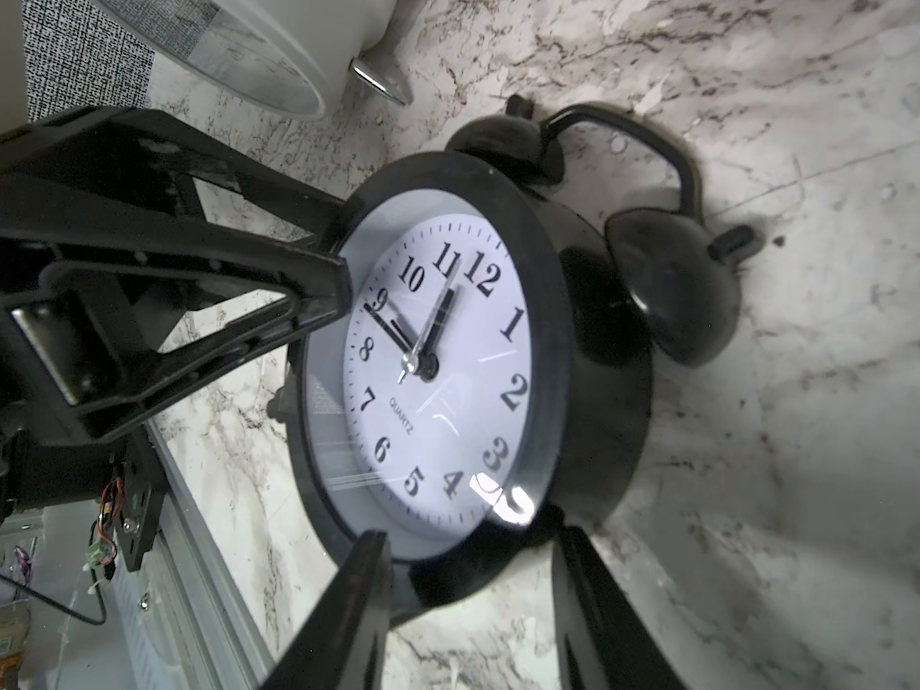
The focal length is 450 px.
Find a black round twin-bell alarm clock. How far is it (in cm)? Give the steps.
Pixel: (465, 404)
Opposite edges: (337, 561), (639, 122)
Size in pixels = √((639 - 337)² + (561 - 122)²) = 533 px
Real size ≈ 13.5 cm
Distance = focal length · real size / size in pixels = 450 · 13.5 / 533 = 11.4 cm
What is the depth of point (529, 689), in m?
0.125
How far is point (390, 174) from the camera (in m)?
0.130
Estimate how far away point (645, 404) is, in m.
0.109
